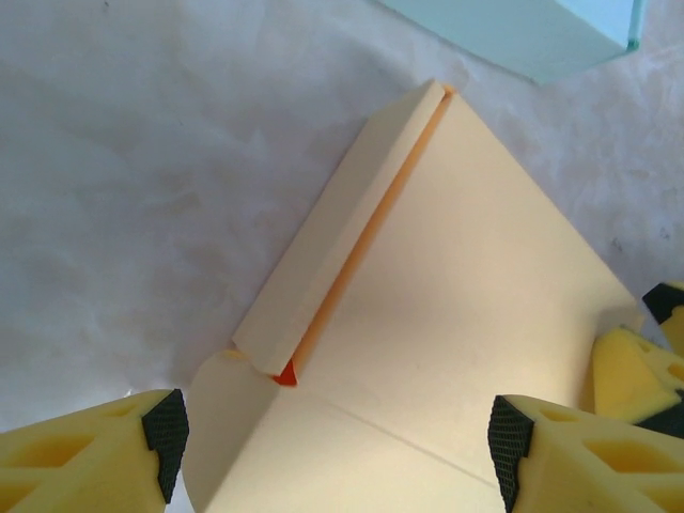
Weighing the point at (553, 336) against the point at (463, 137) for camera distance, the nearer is the point at (463, 137).
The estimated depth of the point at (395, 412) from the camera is 12.6 cm.
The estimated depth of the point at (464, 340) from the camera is 13.9 cm.
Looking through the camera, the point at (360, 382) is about 12.0 cm away.
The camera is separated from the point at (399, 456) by 12.8 cm.
